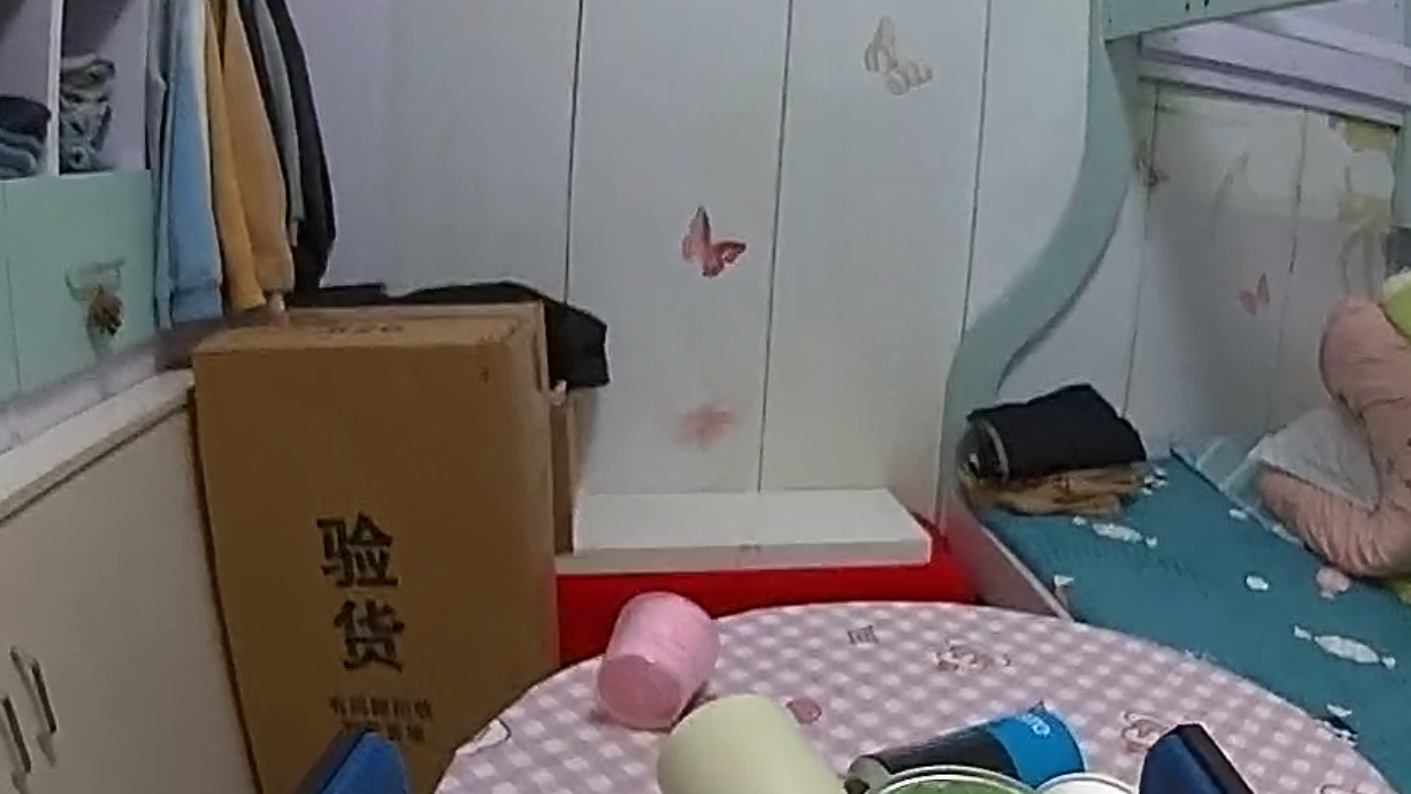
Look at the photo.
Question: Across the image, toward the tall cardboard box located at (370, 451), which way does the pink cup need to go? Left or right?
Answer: left

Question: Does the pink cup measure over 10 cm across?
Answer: no

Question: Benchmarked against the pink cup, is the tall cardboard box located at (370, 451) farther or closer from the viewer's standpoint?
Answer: farther

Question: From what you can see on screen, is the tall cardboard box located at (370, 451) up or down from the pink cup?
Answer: up

